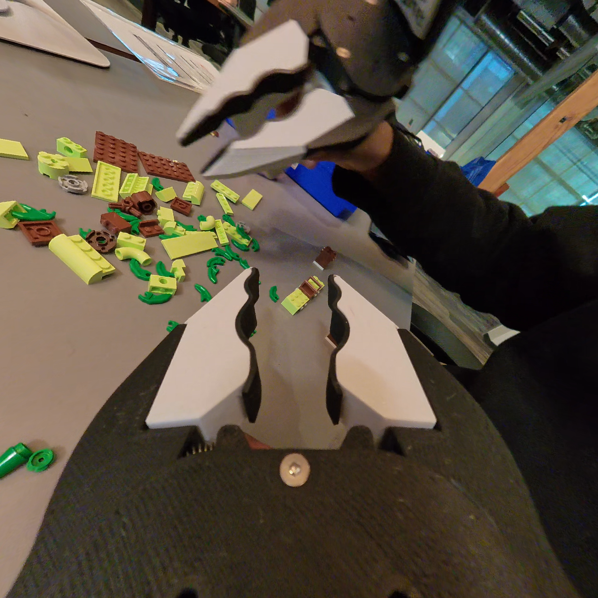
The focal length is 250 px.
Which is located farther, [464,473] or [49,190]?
[49,190]

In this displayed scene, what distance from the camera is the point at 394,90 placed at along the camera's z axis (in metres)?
0.163

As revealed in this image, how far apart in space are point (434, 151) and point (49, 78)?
8.535 ft

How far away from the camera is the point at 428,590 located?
37mm

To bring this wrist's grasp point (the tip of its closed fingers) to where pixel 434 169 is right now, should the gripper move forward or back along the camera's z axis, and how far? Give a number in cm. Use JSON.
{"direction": "forward", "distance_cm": 11.0}

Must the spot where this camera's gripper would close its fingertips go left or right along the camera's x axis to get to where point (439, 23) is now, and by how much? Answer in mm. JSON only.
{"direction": "right", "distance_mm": 85}

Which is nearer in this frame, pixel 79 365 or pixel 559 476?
pixel 79 365

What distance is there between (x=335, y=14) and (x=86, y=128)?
23.3 centimetres

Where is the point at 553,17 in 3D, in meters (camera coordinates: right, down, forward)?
(3.286, -3.635, 3.238)

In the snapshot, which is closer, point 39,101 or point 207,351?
point 207,351

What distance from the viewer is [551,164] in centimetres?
440.1

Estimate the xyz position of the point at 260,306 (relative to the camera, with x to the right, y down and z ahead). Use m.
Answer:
(-0.034, 0.006, 0.221)

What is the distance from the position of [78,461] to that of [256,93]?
0.637ft

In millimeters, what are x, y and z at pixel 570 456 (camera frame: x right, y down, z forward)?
(187, 108, 172)

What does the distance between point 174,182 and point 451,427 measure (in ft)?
0.977

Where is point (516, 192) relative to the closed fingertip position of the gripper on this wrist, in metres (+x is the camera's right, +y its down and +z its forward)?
(4.114, -1.991, 4.592)

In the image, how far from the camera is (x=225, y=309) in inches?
3.98

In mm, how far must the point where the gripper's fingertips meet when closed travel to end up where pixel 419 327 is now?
350

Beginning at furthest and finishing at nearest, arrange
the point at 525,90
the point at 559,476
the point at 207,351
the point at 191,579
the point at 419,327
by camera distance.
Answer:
the point at 525,90
the point at 419,327
the point at 559,476
the point at 207,351
the point at 191,579

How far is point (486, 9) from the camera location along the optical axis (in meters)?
3.934

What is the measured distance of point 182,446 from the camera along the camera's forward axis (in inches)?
2.26

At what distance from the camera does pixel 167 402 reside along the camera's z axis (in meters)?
0.067

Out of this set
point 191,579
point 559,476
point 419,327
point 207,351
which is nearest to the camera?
point 191,579

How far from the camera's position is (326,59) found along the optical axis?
162 millimetres

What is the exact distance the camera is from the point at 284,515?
44 mm

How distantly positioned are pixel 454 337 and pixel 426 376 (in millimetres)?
482

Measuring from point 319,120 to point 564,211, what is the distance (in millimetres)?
323
